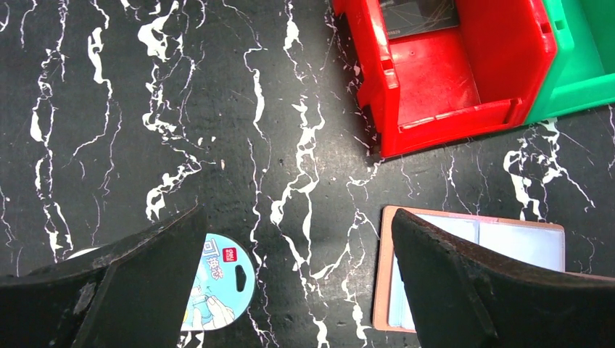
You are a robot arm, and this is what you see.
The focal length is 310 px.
Operator: please estimate depth for the surface at <419, 86>
A) 0.282 m
B) 0.157 m
Robot: A
Operator: So is the surface at <553, 235> further from the camera than 0.1 m, would you say?
A) No
B) Yes
Robot: B
Operator: what depth is the surface at <172, 257> at
A) 0.219 m
B) 0.079 m
C) 0.111 m
D) 0.156 m
Robot: C
Operator: The surface at <205, 264> is how far from the camera?
A) 0.145 m
B) 0.265 m
Robot: B
Operator: what depth is the surface at <171, 94> at
A) 0.173 m
B) 0.279 m
Robot: B
Operator: How far from the camera would you say the surface at <503, 180> is?
A) 0.446 m
B) 0.279 m
Robot: B
Operator: What's the depth to the surface at <357, 335>?
A) 0.265 m
B) 0.179 m
C) 0.121 m
D) 0.393 m
Robot: A
